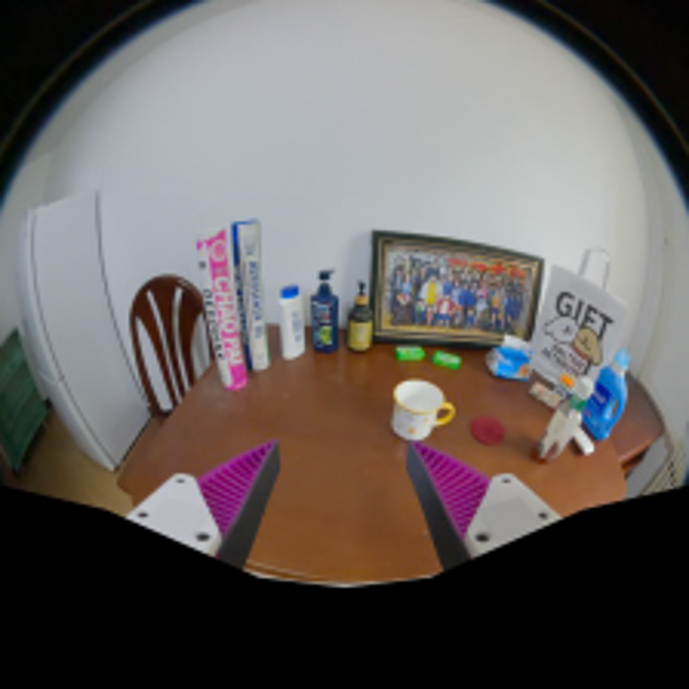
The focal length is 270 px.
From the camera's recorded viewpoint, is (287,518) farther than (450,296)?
No

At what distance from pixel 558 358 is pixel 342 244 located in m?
0.77

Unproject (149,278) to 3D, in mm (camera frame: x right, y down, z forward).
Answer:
(-829, -272, 878)

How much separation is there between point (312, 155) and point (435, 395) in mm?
756

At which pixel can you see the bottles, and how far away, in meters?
[324, 321], 0.736 meters

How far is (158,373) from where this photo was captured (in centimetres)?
91.6

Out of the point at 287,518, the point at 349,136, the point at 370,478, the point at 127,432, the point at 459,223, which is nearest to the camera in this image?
the point at 287,518

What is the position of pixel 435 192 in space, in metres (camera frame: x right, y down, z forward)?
(0.275, -0.466, 0.703)

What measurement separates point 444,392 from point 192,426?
0.61 m

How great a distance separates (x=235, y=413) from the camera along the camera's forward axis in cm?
55.3

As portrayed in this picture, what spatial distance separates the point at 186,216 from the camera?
0.77 meters

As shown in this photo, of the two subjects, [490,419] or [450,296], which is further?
[450,296]

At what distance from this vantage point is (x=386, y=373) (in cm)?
70.6

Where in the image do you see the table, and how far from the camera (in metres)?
(324, 509), 0.374 metres

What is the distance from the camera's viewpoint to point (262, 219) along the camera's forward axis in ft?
2.54

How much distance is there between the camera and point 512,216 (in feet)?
2.30

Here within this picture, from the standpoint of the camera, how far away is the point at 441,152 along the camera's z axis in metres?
0.64

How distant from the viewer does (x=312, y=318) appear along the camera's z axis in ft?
2.46

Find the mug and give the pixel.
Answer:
[419,407]

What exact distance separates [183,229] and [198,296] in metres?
0.29
